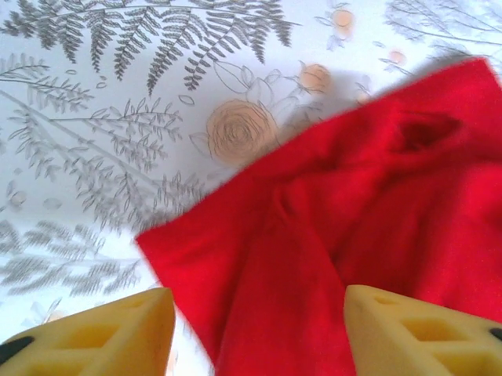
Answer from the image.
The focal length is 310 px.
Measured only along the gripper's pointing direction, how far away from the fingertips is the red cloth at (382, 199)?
6.1 cm
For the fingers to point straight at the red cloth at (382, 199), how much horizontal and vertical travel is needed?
right by 6.0 cm, then up by 0.3 cm
